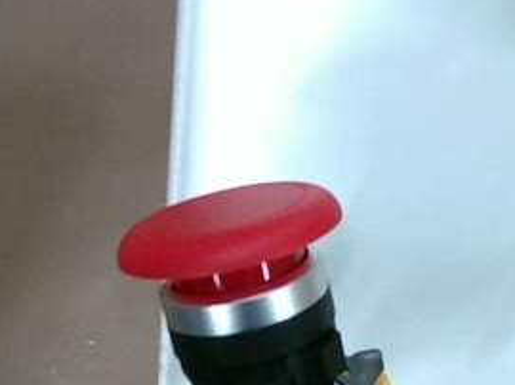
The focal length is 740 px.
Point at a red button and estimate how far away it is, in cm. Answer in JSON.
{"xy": [231, 237], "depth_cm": 12.6}
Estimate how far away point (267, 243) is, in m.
0.126
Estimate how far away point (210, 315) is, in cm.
12.5
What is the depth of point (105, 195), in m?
0.344
